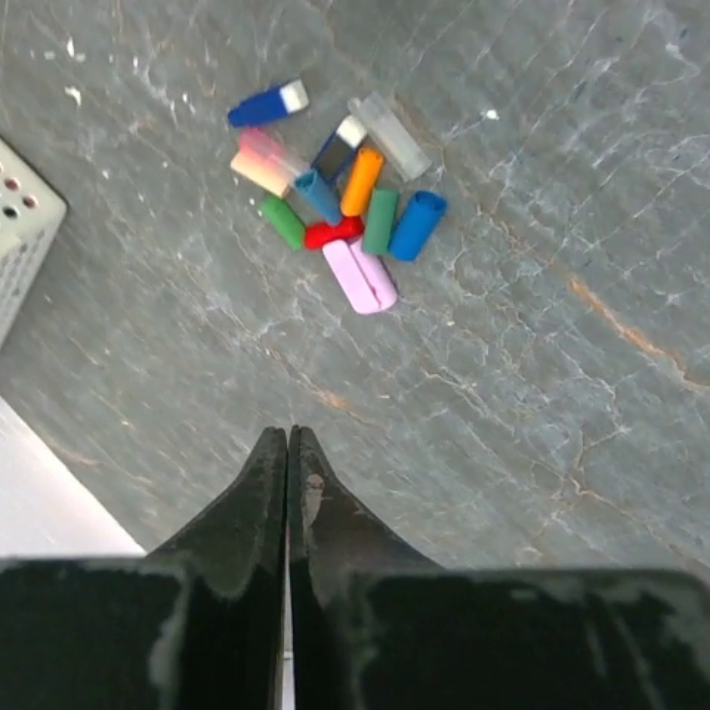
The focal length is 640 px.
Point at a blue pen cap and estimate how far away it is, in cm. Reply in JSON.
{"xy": [428, 206], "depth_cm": 28.3}
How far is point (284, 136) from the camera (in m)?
0.307
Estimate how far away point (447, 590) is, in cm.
3.4
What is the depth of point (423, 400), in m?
0.367
